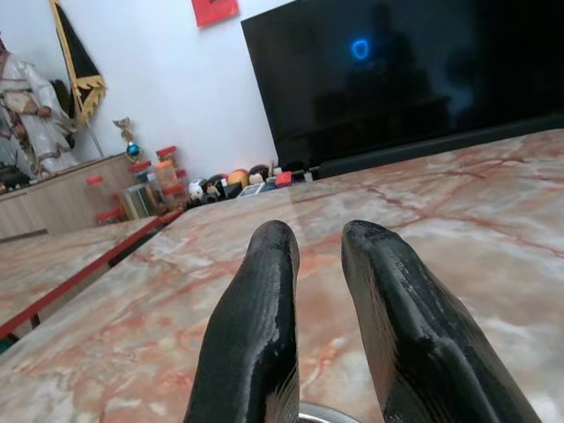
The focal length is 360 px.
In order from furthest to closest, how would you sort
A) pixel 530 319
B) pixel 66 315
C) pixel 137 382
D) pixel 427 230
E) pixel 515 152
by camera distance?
pixel 515 152
pixel 66 315
pixel 427 230
pixel 137 382
pixel 530 319

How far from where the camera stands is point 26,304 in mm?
640

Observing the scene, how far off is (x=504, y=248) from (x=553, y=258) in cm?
4.3

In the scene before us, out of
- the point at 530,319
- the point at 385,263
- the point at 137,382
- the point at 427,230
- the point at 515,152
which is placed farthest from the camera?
the point at 515,152

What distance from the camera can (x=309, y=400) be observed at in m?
0.258

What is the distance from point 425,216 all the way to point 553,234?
155mm

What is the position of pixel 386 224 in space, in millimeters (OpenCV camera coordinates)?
(150, 22, 508)

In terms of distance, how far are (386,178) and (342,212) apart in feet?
0.567

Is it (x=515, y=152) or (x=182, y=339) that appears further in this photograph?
(x=515, y=152)

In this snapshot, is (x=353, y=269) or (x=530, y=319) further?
(x=530, y=319)

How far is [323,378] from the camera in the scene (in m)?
0.273

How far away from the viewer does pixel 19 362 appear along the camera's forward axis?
17.29 inches

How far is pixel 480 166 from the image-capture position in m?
0.633

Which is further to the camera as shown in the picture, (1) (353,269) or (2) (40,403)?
(2) (40,403)

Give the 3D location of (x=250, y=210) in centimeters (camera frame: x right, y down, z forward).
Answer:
(-6.8, 0.4, 79.3)

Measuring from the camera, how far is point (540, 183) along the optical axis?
0.493m

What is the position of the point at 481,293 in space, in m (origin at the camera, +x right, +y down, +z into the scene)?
(0.177, 0.075, 0.314)

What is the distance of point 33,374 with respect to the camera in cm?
40.4

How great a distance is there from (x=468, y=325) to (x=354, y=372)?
23.4 cm

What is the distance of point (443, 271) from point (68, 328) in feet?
1.601

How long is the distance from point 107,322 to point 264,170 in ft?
3.993

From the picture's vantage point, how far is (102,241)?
91.8 cm

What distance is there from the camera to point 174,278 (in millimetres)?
546
